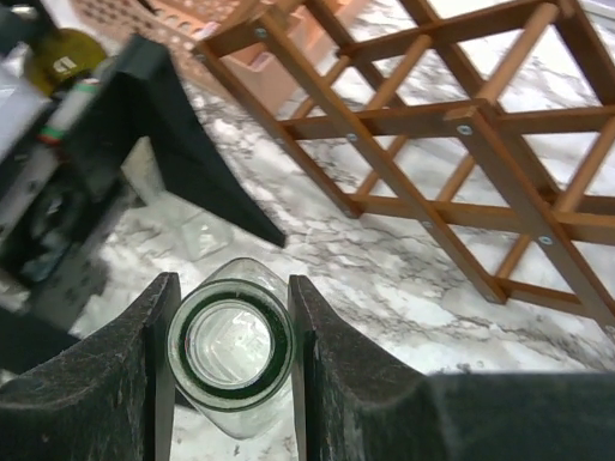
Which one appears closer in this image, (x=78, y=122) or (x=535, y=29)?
(x=78, y=122)

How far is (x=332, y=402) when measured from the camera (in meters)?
0.074

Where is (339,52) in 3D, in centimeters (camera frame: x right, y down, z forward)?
(3.1, -17.8, 52.0)

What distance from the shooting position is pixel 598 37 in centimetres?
37.0

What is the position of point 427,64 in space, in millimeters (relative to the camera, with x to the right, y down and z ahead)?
(139, -195, 619)

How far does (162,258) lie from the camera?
0.534 m

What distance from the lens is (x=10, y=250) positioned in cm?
19.3

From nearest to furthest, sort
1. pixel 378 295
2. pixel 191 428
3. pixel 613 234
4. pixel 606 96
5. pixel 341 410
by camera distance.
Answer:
pixel 341 410 < pixel 613 234 < pixel 606 96 < pixel 191 428 < pixel 378 295

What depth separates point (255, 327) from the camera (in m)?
0.124

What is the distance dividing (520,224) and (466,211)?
0.152 feet

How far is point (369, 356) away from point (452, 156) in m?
0.510

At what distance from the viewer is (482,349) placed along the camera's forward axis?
19.25 inches

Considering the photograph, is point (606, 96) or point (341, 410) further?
point (606, 96)

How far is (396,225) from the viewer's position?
0.539m

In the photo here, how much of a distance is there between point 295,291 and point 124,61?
0.126 meters

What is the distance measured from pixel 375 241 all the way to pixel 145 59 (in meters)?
0.367

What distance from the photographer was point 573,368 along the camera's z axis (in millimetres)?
480

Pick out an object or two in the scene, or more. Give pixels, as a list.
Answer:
- clear wine bottle (231, 351)
